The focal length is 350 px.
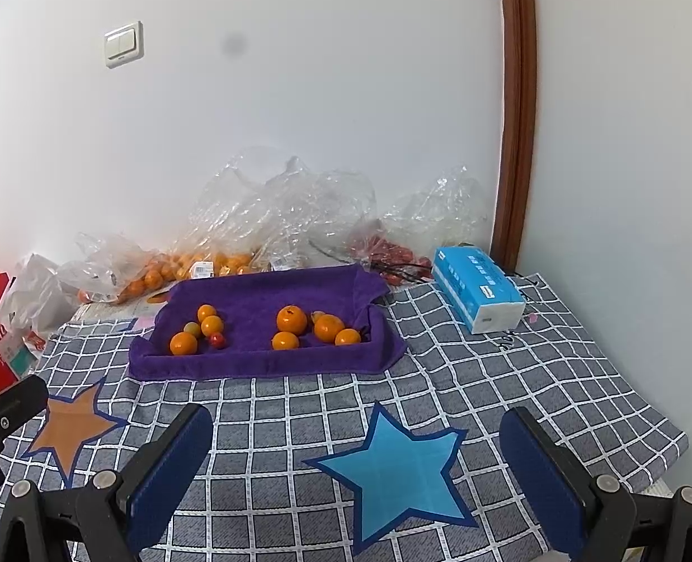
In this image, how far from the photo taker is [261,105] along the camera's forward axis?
0.586 meters

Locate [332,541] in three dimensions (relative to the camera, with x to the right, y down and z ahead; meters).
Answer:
(-0.014, 0.227, 0.240)

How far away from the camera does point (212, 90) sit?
0.555 m

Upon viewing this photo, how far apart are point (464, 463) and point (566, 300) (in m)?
0.435

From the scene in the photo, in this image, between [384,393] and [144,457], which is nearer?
[144,457]

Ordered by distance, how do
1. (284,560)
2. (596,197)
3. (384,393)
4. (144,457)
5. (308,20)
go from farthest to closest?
(308,20), (596,197), (384,393), (284,560), (144,457)

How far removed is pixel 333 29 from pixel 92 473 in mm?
786

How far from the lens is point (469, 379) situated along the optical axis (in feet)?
1.295

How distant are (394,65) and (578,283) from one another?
538 millimetres

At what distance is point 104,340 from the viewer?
490 millimetres

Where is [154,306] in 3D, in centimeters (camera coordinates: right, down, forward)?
(-35.9, 4.1, 57.5)

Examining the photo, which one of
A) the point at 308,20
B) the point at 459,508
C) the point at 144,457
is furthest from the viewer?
the point at 308,20

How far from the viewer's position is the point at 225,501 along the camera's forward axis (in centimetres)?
26.7

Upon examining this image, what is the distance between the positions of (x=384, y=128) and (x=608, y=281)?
50.0 centimetres

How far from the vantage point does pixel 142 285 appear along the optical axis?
61.3 cm

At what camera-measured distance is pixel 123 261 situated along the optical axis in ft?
1.750

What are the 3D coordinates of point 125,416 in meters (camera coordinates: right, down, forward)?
(-0.286, 0.166, 0.351)

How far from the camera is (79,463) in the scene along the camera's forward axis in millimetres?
280

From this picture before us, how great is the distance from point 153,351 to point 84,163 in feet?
1.635

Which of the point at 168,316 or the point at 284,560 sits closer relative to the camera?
the point at 284,560

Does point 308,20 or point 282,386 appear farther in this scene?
point 308,20

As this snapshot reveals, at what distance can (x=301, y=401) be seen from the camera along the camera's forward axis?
387mm

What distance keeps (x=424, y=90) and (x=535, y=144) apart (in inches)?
10.00
